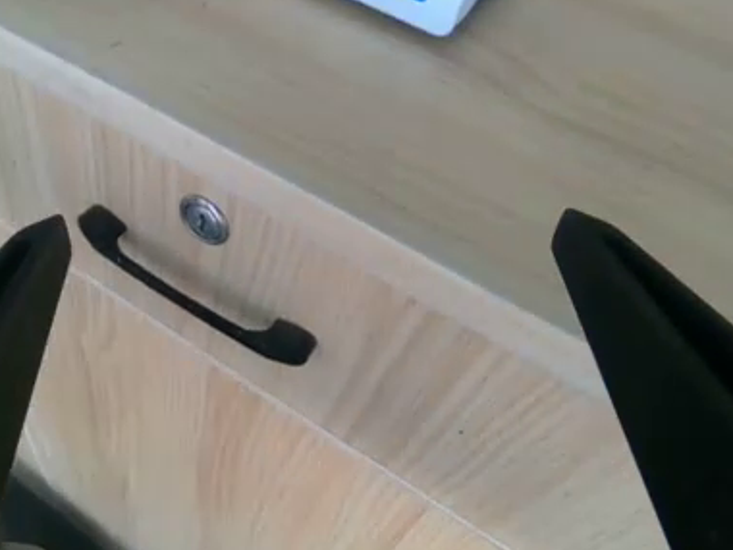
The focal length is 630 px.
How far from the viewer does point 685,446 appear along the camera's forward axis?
0.303 ft

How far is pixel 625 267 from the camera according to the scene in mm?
114

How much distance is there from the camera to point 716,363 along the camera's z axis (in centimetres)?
9.5

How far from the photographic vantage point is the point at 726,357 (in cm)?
9.5

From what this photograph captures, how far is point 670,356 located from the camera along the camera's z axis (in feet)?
0.314

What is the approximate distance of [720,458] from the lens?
0.085m
